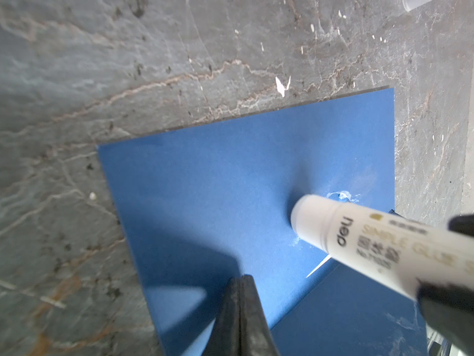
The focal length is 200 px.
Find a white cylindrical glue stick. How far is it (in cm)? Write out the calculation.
Position in the image: (402, 252)
Endpoints: (401, 294), (421, 224)
Span in pixels = √((421 - 401)² + (294 - 224)²) = 73 px
Physical span ≈ 2.4 cm
Depth = focal length × physical span / span in pixels = 200 × 2.4 / 73 = 6.6 cm
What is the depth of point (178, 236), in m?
0.080
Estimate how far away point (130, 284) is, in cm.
7.2
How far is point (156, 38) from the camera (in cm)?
7.1
